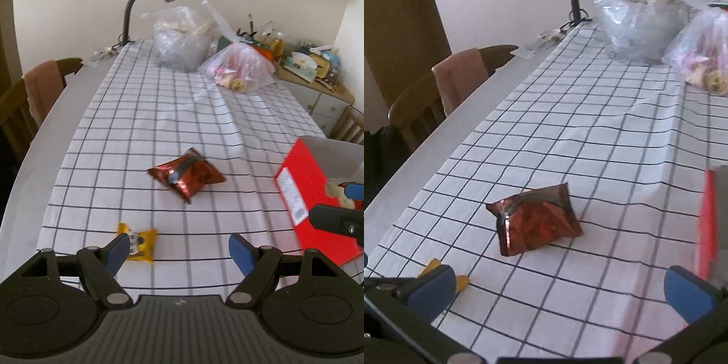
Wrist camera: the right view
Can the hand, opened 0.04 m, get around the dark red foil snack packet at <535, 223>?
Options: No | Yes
No
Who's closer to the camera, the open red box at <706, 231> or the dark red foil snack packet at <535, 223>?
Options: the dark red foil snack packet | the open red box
the open red box
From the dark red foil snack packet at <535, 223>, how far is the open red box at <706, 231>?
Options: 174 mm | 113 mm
174 mm
